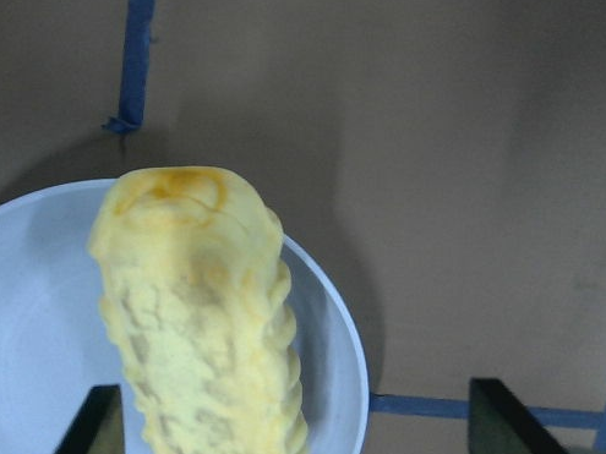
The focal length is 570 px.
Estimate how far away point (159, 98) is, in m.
0.229
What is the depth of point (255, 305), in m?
0.182
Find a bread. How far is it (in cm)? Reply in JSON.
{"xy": [186, 242], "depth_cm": 17.5}
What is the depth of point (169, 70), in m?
0.226
